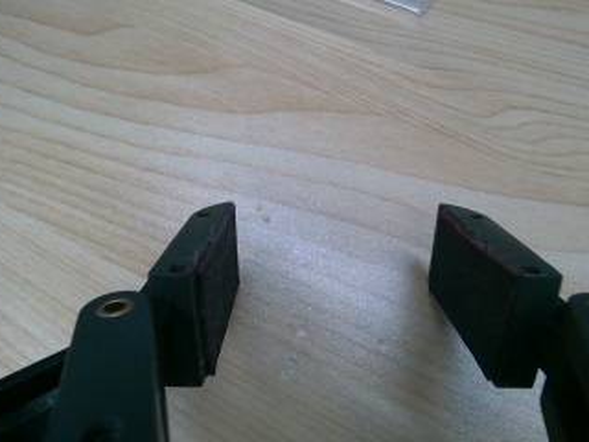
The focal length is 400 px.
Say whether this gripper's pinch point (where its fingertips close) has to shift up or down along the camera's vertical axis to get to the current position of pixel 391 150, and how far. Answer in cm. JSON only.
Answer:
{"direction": "up", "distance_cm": 3.0}

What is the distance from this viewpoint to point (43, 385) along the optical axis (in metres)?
0.064

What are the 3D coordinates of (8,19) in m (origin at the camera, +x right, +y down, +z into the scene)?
(-0.116, -0.082, 0.164)

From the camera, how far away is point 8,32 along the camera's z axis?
160mm

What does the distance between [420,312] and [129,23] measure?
15.6 centimetres

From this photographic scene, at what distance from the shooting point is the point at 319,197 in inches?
4.78

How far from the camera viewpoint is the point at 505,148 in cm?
13.0

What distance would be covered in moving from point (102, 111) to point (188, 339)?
10.3 centimetres

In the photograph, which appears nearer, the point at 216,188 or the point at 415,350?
the point at 415,350

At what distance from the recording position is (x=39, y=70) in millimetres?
149

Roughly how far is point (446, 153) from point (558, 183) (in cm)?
3.6

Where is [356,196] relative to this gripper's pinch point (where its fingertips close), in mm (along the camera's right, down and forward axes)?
(8, -14, 9)

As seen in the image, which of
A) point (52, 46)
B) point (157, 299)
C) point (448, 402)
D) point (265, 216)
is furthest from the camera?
point (52, 46)

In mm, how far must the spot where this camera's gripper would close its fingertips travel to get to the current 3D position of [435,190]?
37

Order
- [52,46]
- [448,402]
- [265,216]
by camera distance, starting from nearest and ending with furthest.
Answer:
[448,402] → [265,216] → [52,46]

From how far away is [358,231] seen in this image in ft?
0.380

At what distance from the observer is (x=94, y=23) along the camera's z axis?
0.535ft

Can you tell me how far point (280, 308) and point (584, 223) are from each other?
93mm

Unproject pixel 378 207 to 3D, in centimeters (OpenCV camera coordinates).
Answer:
(2.5, -0.4, 12.0)

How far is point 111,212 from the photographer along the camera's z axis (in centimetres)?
12.0

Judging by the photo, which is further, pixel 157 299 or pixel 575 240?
pixel 575 240

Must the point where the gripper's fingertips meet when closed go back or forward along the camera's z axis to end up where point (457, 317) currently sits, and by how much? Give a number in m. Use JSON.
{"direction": "back", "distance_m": 0.027}

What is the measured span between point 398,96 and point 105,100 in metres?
0.104

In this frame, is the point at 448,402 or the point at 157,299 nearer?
the point at 157,299

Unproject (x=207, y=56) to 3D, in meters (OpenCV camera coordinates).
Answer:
(-0.033, -0.063, 0.153)

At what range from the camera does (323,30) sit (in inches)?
6.29

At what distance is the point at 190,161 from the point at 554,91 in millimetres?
132
